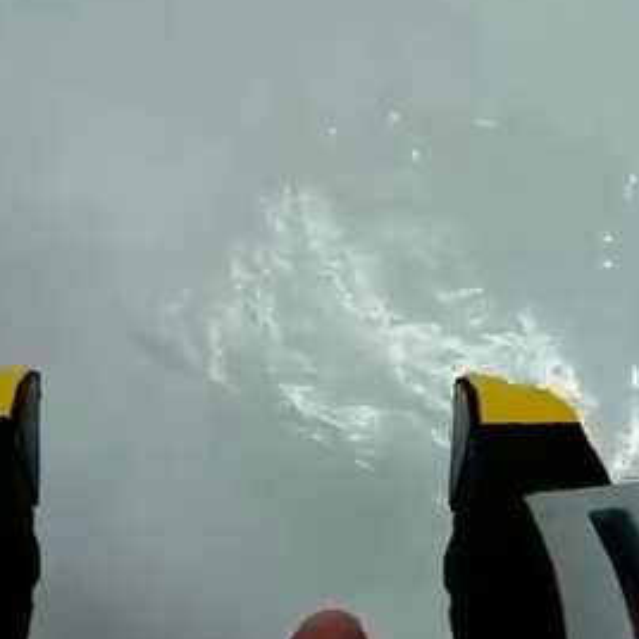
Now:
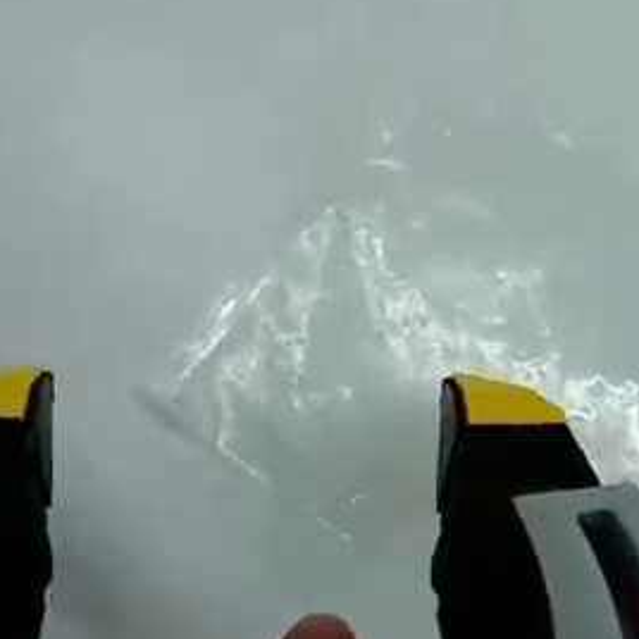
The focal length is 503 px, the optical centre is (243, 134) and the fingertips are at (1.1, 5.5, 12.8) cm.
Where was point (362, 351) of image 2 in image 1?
[337, 339]
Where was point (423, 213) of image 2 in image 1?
[387, 212]
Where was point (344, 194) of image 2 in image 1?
[314, 201]
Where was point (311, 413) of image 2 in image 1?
[298, 407]
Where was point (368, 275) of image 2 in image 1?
[341, 272]
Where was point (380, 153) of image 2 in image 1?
[344, 162]
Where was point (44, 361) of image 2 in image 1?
[32, 362]
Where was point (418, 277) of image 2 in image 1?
[386, 272]
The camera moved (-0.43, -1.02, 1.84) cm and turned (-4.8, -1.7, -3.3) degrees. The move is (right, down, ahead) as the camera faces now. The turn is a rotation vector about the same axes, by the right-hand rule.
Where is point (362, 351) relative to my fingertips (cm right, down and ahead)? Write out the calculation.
In image 1: (337, 339)
Lens distortion: significant, but it mostly cancels in the depth
Corrected for the turn = (337, 339) rotated by (4.8, 1.7, 3.3) degrees = (339, 298)
Disparity in y = 298 - 351 = -53 px
Pixels from centre = 298 - 134 = 164 px
Depth = (focal length · move down - pixels from centre · move ahead) / disparity = (503 · (-1.02) - 164 · 1.84) / (-53) = (-513.06 - 301.76) / (-53) = -814.82 / (-53) = 15.4 cm
Right of the camera ≈ 4.0 cm
Down from the camera ≈ 7.3 cm
Offset = (right, down, depth) - fingertips = (4.0, 7.3, 15.4) - (1.1, 5.5, 12.8) = (2.9, 1.8, 2.6) cm
Between the fingers? no
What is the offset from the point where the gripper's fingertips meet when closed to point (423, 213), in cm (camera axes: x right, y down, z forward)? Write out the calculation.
In image 1: (387, 212)
Lens distortion: small
Corrected for the turn = (387, 212) rotated by (4.8, 1.7, 3.3) degrees = (398, 178)
Disparity in y = 178 - 213 = -35 px
Pixels from centre = 178 - 134 = 44 px
Depth = (focal length · move down - pixels from centre · move ahead) / disparity = (503 · (-1.02) - 44 · 1.84) / (-35) = (-513.06 - 80.96) / (-35) = -594.02 / (-35) = 17.0 cm
Right of the camera ≈ 6.4 cm
Down from the camera ≈ 2.8 cm
Offset = (right, down, depth) - fingertips = (6.4, 2.8, 17.0) - (1.1, 5.5, 12.8) = (5.3, -2.7, 4.2) cm
Between the fingers? no
